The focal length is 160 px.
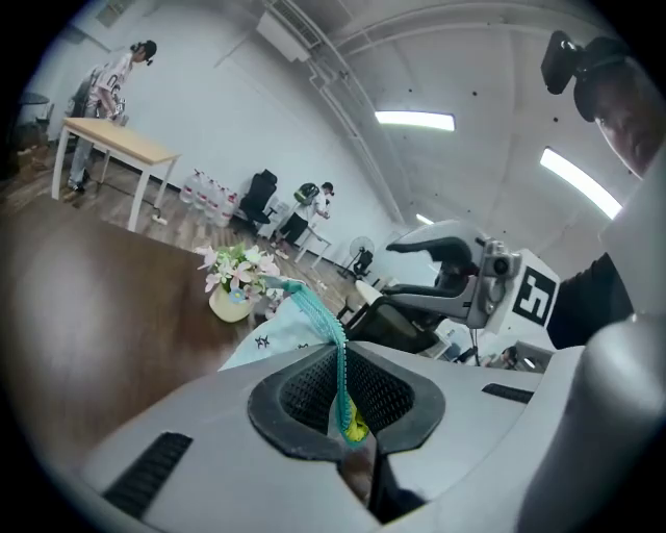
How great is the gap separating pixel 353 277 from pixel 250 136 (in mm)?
4829

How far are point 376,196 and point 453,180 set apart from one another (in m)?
2.272

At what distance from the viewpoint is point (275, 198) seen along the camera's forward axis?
118.04 inches

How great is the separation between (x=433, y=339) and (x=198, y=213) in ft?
10.906

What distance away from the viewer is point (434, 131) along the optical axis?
221.7 cm

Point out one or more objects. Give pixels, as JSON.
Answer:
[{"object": "pale wooden desk", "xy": [108, 146]}]

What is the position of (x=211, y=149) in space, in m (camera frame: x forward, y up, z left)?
(1.843, 1.954, 2.124)

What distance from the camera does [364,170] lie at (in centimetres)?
386.0

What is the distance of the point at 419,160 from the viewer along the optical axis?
10.915 feet

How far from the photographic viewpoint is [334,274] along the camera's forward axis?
4.430m

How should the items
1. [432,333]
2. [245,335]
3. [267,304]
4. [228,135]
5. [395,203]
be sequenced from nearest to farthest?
[245,335], [267,304], [432,333], [228,135], [395,203]

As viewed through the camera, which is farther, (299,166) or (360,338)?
(299,166)

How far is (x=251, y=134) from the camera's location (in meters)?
2.074

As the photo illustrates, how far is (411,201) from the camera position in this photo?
434.8 centimetres

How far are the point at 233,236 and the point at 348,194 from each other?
3052mm

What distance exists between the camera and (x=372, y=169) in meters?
3.582

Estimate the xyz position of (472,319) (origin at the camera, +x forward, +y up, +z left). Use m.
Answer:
(0.142, -0.061, -0.153)

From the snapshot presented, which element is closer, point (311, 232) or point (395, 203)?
point (311, 232)
